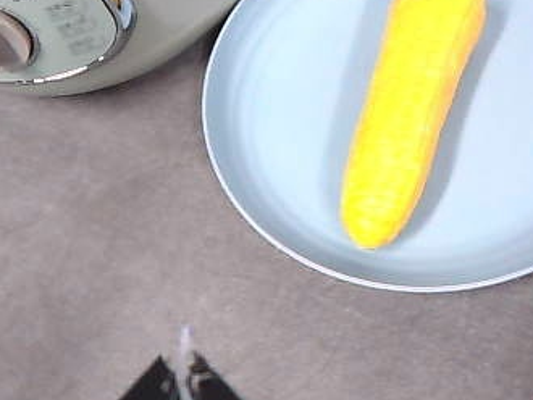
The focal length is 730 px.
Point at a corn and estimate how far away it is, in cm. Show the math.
Pixel: (435, 23)
Edge pixels: (367, 95), (443, 121)
Span in pixels = √((443 − 367)² + (121 − 95)²) = 80 px
Real span ≈ 3.4 cm
Depth = focal length × real span / span in pixels = 730 × 3.4 / 80 = 31.0 cm
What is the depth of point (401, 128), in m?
0.309
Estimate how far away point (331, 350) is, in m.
0.320
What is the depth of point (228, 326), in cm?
33.7
